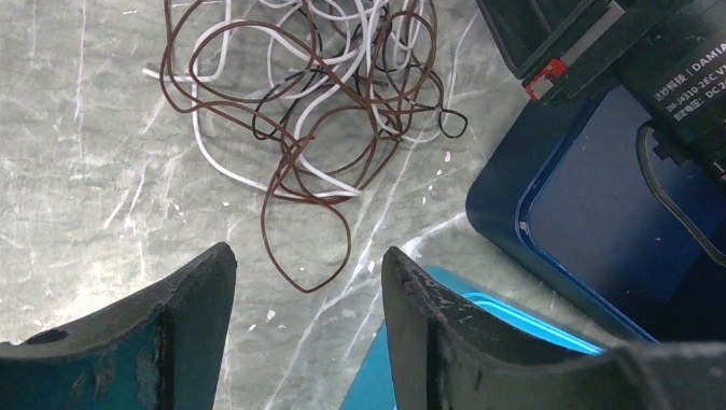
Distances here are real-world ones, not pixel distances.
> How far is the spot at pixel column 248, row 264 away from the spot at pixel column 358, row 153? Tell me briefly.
It's about 9.2 centimetres.
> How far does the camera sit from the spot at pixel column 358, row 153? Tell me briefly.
Depth: 27.7 centimetres.
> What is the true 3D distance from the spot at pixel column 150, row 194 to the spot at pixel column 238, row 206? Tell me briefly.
roughly 4.8 centimetres
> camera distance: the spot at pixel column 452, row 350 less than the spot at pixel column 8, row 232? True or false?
true
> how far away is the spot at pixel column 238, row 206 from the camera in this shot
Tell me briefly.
Around 26.1 centimetres.
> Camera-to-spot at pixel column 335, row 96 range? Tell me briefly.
Roughly 26.8 centimetres from the viewpoint.
